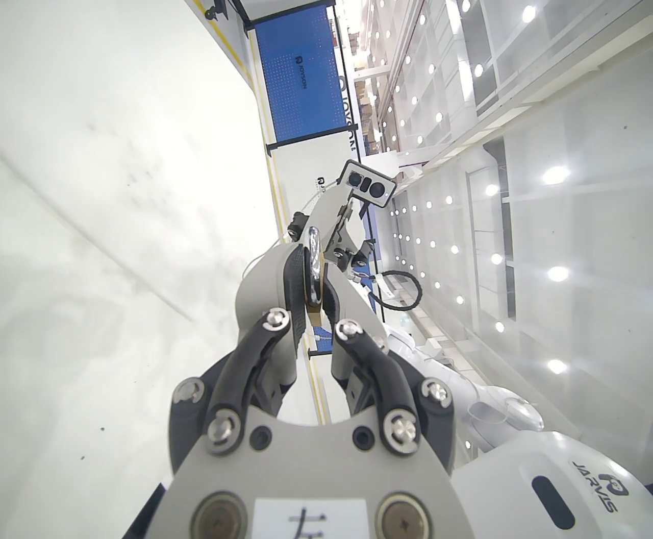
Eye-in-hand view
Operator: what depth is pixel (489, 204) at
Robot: ~453.4 centimeters
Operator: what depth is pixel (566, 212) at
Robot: ~320.4 centimeters
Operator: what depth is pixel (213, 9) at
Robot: ~182.4 centimeters
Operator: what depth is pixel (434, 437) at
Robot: ~6.2 centimeters
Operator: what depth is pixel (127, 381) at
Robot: ~20.5 centimeters
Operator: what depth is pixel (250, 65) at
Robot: ~289.7 centimeters
